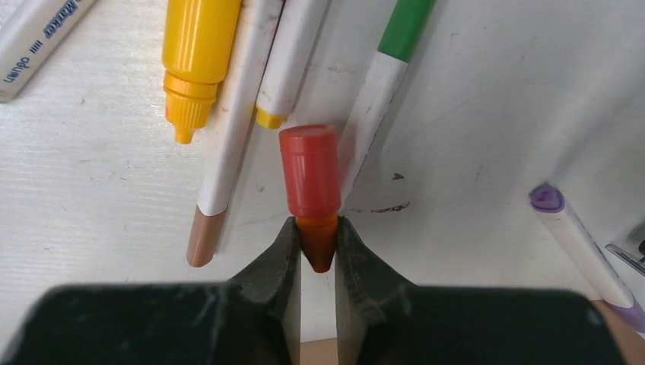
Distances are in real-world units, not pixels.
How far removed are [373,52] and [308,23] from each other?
0.03m

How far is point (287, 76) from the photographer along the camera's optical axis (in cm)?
11.5

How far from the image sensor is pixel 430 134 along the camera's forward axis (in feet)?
0.45

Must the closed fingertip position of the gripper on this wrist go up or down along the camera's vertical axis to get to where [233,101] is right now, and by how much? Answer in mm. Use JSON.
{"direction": "up", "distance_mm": 48}

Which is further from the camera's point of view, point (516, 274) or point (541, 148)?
point (516, 274)

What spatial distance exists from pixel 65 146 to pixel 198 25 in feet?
0.27

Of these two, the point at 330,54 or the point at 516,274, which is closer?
the point at 330,54

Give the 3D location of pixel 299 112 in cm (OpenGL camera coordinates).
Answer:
(-0.9, 2.9, -13.0)

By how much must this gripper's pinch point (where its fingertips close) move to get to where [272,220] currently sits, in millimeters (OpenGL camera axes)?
(-22, 1, -3)

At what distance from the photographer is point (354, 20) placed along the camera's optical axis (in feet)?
0.38

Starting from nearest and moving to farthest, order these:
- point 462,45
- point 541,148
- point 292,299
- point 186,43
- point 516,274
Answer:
point 292,299
point 186,43
point 462,45
point 541,148
point 516,274

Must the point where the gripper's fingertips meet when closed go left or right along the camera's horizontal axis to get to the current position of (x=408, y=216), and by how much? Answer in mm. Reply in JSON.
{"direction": "right", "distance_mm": 41}

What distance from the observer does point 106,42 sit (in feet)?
0.38

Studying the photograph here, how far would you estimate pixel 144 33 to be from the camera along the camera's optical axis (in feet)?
0.38

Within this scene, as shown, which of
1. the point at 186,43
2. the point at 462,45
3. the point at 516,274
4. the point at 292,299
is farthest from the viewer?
the point at 516,274

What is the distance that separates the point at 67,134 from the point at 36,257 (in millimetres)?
70

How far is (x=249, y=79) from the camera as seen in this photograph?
115mm

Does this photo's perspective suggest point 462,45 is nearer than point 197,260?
Yes

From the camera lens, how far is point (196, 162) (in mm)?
138

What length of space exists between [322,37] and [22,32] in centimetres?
9.7

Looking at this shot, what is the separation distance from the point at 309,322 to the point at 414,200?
9.2 centimetres

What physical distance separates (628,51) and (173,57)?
16.7 centimetres

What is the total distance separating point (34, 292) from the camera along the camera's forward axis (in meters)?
0.17

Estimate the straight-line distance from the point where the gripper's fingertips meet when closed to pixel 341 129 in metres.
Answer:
0.04

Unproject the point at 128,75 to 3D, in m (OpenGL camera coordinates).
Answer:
(-0.072, 0.041, -0.121)

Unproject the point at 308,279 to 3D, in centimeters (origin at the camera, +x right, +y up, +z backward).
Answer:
(-0.8, -4.9, -17.0)

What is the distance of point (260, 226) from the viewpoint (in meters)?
0.15
